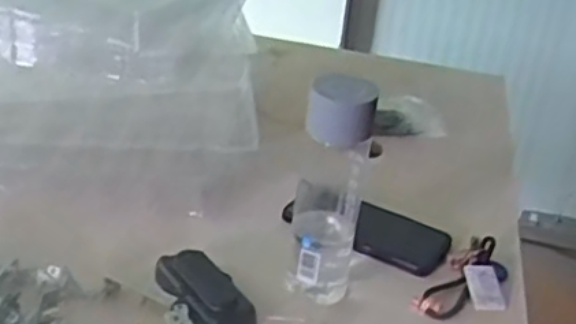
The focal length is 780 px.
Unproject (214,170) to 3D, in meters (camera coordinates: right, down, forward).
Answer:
(-0.076, 0.009, 0.809)

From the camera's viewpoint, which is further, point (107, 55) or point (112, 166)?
point (112, 166)

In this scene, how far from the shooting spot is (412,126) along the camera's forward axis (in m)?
1.06

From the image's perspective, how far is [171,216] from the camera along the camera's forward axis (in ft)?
2.63

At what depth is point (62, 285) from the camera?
0.67 meters

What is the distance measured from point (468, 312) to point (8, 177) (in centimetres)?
46.6

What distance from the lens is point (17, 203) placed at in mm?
770

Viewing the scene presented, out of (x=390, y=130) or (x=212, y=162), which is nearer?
(x=212, y=162)

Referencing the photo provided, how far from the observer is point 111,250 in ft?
2.50

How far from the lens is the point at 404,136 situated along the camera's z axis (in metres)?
1.04

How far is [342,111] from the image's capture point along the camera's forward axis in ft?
2.00

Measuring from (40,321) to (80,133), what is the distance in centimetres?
22.5

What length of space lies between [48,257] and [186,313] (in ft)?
0.68

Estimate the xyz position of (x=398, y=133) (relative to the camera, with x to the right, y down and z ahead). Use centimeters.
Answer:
(15.1, -3.9, 105.0)

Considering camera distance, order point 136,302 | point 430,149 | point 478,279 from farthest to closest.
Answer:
point 430,149
point 478,279
point 136,302

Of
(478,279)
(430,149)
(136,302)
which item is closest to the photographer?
(136,302)

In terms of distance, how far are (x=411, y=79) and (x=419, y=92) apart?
38mm

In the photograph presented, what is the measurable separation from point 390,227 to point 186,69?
0.28m

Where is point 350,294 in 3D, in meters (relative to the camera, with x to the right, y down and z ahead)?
(0.060, 0.125, 0.732)

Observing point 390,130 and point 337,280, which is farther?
point 390,130

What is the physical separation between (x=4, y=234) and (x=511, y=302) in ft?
1.64

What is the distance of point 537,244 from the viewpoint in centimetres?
240.8

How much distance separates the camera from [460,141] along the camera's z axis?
1.02m
